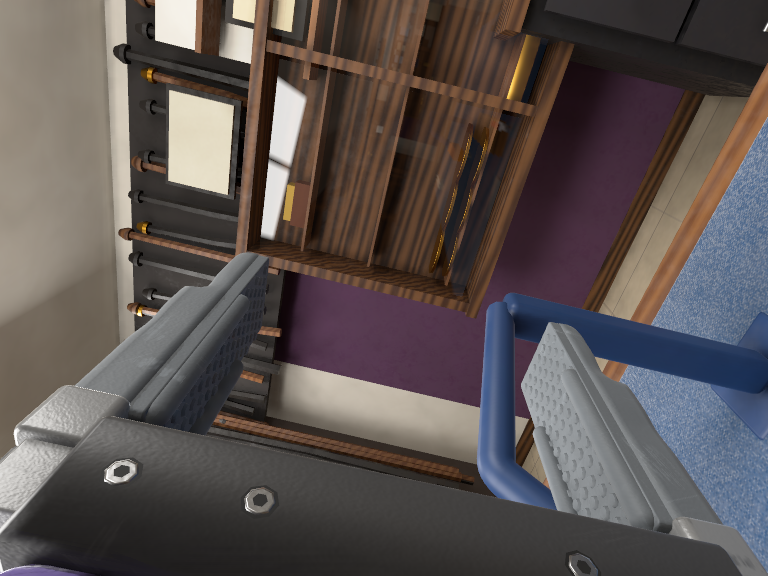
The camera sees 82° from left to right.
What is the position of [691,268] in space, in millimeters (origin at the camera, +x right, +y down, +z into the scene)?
(540, -34, 776)

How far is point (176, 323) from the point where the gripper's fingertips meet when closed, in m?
0.075

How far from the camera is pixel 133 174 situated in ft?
7.610

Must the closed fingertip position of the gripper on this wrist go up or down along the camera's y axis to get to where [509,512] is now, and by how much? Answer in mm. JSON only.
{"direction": "down", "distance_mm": 20}

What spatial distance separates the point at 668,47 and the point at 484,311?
1.571 m

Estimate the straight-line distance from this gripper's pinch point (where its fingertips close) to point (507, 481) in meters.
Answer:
0.304

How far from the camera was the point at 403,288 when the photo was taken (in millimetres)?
2072

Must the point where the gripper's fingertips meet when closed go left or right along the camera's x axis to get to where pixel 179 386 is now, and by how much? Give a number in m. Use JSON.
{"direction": "left", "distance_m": 0.046}

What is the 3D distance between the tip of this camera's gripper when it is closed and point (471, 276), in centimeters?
207.6

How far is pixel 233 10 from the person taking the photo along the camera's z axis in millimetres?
1681

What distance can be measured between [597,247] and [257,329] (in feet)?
8.695

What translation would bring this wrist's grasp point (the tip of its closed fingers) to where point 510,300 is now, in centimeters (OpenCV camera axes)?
(15.9, 0.4, 42.2)

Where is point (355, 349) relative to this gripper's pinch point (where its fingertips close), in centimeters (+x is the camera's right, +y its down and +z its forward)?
(-19.3, 39.1, 274.2)

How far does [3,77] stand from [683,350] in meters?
2.404

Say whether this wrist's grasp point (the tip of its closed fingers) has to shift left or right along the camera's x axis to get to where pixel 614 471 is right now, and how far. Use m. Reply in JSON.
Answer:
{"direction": "right", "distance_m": 0.043}

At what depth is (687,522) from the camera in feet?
0.263

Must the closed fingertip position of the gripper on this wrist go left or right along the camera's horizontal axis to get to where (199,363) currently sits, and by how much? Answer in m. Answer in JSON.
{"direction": "left", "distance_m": 0.045}

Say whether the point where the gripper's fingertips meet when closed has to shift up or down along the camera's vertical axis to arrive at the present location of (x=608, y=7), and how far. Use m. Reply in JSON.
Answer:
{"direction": "up", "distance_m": 0.941}

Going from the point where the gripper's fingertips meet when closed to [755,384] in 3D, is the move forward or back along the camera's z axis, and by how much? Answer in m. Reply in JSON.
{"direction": "forward", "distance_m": 0.421}

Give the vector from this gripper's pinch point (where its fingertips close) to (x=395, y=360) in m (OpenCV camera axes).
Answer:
(0.070, 0.464, 2.752)
